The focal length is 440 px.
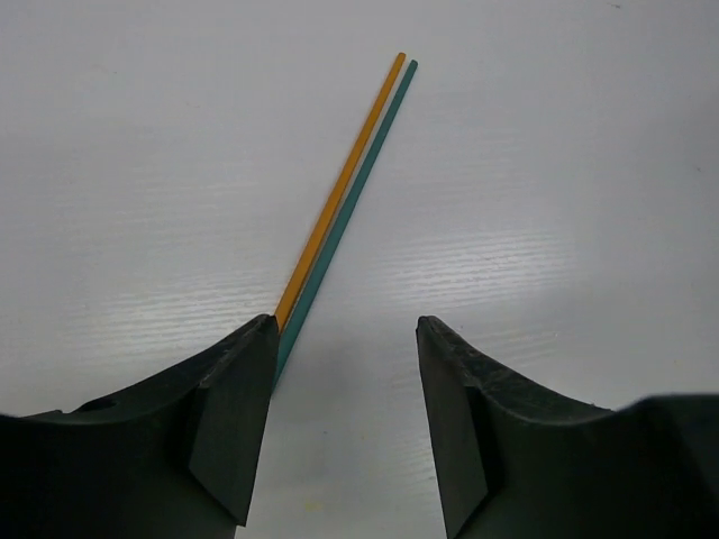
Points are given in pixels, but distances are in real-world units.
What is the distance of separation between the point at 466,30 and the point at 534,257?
0.130 m

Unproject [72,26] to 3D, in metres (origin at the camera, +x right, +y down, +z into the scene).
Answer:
(-0.141, -0.121, 0.212)

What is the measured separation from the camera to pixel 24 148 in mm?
201

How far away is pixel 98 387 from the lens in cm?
19.1

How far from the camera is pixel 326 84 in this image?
224 mm

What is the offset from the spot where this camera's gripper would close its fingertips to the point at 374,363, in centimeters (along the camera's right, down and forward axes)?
(1.2, 2.5, 5.9)

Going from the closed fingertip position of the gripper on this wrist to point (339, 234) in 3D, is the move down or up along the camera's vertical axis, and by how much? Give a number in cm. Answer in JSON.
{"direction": "up", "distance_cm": 3.7}

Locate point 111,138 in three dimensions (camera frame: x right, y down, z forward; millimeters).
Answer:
(-119, -65, 207)

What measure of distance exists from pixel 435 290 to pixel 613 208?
111mm

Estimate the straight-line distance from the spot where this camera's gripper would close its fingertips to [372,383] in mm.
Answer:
68

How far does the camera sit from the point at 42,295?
0.193m

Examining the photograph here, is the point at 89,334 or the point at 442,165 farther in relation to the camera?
the point at 442,165

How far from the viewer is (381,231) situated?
0.217 meters

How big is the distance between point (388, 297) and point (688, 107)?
209 millimetres

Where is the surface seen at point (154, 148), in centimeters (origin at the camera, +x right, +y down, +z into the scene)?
(-9.9, -6.1, 20.8)

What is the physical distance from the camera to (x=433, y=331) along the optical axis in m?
0.122

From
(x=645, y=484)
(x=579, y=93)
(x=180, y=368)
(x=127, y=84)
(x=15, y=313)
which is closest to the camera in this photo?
(x=645, y=484)

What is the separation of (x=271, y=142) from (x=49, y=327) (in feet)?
0.429

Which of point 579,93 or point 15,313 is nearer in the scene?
point 15,313

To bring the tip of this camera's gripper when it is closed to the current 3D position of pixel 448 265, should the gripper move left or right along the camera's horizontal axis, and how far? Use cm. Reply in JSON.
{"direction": "right", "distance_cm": 4.9}

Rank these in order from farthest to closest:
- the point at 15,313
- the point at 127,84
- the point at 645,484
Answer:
the point at 127,84, the point at 15,313, the point at 645,484

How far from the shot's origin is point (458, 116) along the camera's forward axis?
0.231 meters

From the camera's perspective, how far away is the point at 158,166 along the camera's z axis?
0.681 ft

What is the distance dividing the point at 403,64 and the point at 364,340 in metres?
0.146

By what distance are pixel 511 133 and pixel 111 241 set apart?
0.679ft

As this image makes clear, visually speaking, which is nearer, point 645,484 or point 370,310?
point 645,484

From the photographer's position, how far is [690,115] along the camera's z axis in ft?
0.821
